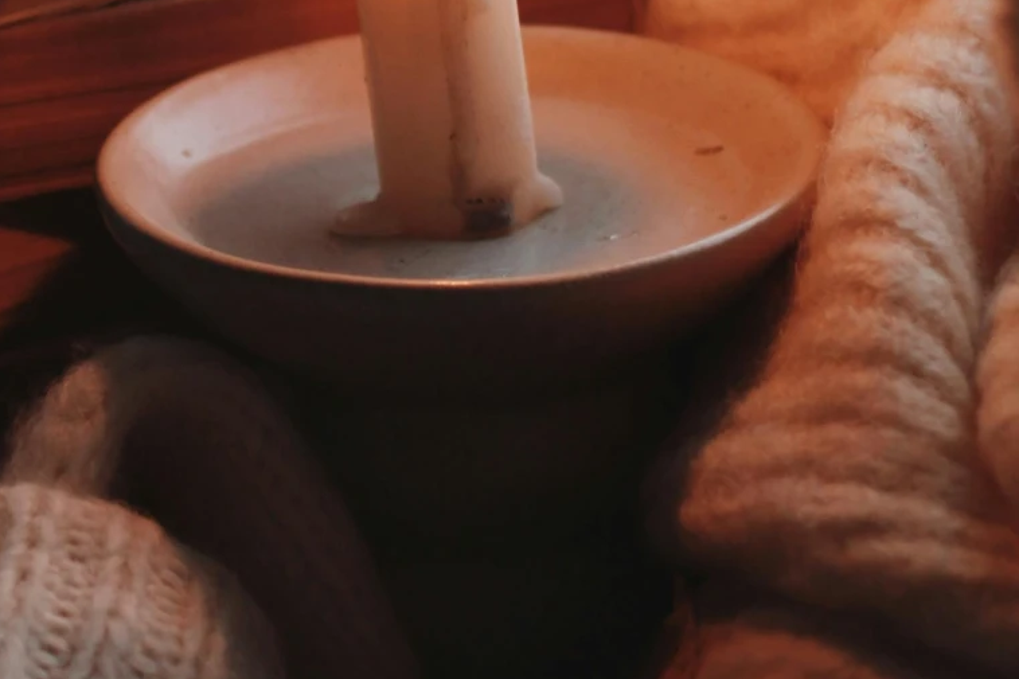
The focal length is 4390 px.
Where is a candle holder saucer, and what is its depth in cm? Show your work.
Pixel: (464, 305)
Endpoints: (117, 229), (812, 198)
Size in the image = sqrt((812 - 117)^2 + (229 - 198)^2) = 696 px
Real size: about 8.5 cm
Distance from the camera = focal length * real size / size in the image = 4390 * 8.5 / 696 = 53.6 cm
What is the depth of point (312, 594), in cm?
52.9
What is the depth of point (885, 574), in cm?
48.7
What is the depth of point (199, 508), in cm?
53.5
